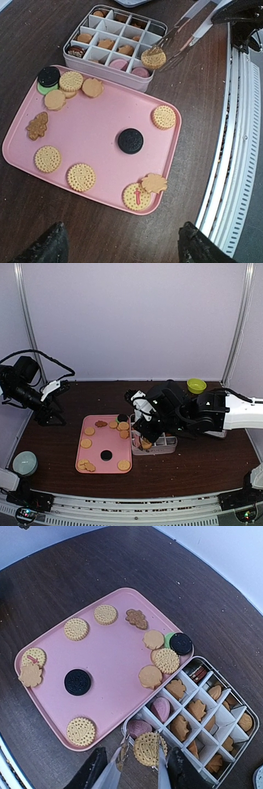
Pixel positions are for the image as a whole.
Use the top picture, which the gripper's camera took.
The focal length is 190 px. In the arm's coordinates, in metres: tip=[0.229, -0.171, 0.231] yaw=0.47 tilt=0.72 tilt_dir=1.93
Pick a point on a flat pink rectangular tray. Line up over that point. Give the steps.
Flat pink rectangular tray: pixel (90, 123)
Going straight down, the gripper lands at: (111, 205)
Offset right in the picture ≈ -0.042 m
Offset up in the picture ≈ 0.145 m
Picture right, in the arm's axes = (cos(yaw), sin(yaw)) = (cos(0.47), sin(0.47)) = (0.892, 0.453)
Picture up, in the arm's axes = (-sin(yaw), cos(yaw)) = (-0.453, 0.892)
Move = offset right × picture right + offset up × picture up = -0.042 × (0.892, 0.453) + 0.145 × (-0.453, 0.892) = (-0.103, 0.110) m
New position = tip + move = (0.229, -0.171) + (-0.103, 0.110) = (0.126, -0.061) m
Distance to move = √((-0.103)² + 0.110²) = 0.151 m
Lined up before the move (within 0.02 m)? 0.151 ≥ 0.02, so no
